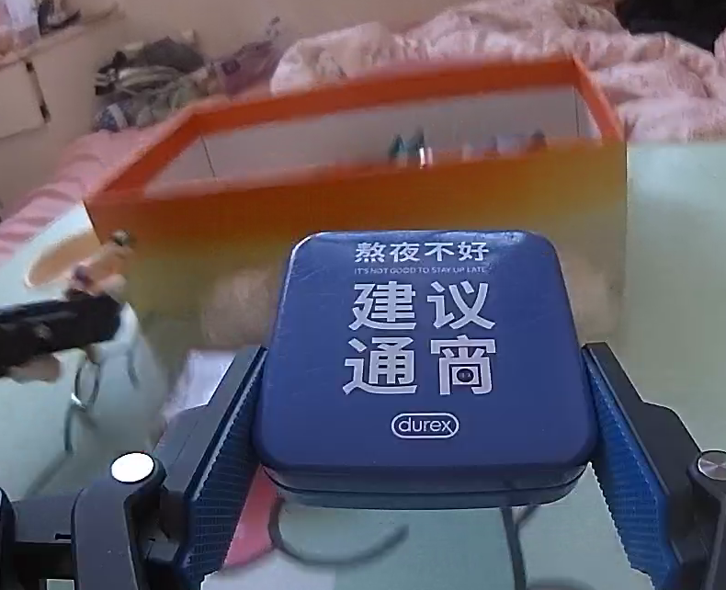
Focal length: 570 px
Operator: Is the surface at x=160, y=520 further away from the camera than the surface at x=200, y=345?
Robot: no
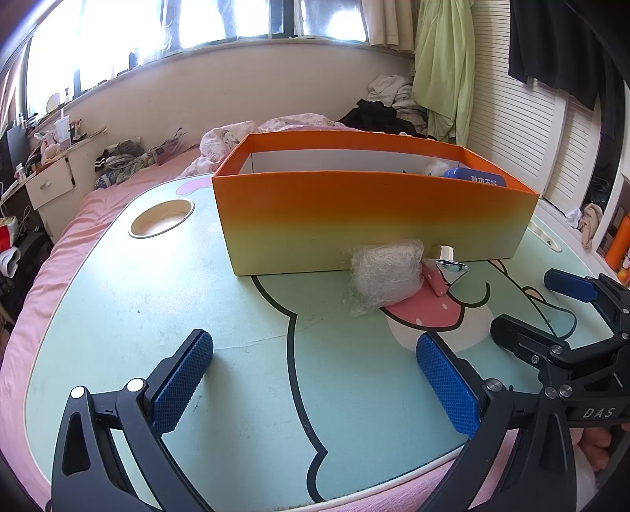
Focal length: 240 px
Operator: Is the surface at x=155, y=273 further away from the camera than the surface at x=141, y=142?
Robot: no
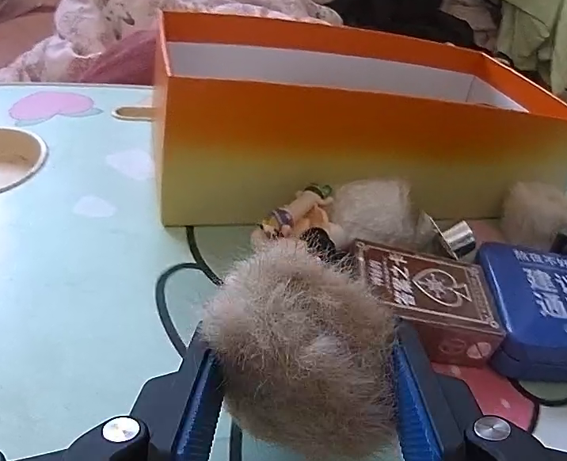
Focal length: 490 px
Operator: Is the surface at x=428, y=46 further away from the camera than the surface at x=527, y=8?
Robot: no
